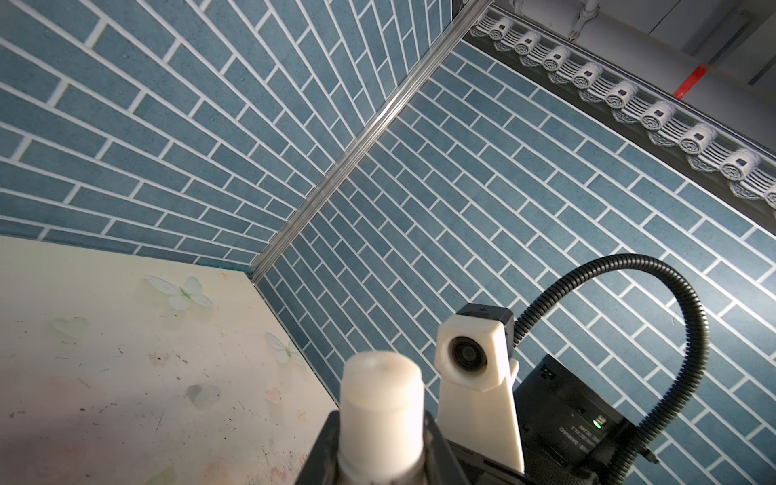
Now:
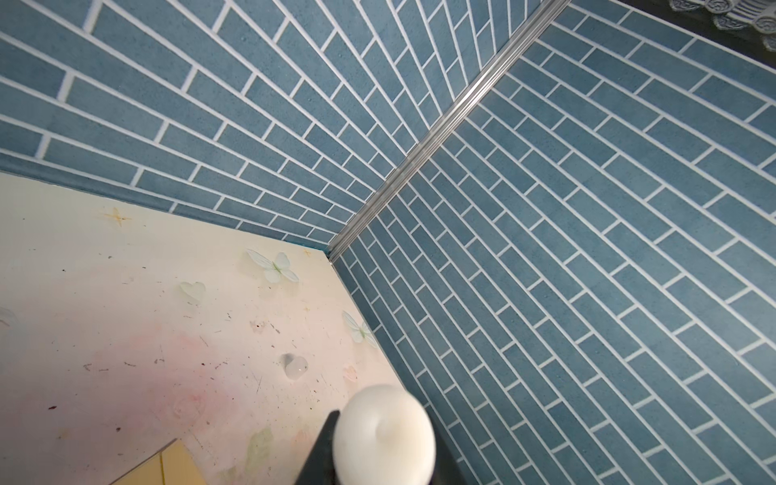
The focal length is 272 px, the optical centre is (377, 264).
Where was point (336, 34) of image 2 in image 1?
[235, 59]
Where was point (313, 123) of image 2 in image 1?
[219, 142]
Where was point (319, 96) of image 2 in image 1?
[222, 117]
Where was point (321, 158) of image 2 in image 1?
[232, 177]
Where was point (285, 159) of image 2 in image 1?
[189, 178]
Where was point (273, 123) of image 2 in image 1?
[171, 141]
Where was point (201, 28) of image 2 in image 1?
[71, 42]
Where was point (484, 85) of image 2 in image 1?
[390, 113]
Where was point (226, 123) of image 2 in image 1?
[110, 140]
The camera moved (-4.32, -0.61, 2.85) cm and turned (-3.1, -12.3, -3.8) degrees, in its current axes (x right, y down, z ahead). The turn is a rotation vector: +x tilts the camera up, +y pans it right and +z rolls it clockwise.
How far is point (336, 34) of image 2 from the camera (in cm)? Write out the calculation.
Same point in image 1: (235, 59)
Lens distortion: small, but non-square pixels can throw off triangulation
Estimated depth ≈ 41.9 cm
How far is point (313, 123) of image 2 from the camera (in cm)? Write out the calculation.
Same point in image 1: (219, 142)
Lens distortion: small, but non-square pixels can throw off triangulation
Estimated depth ≈ 50.6 cm
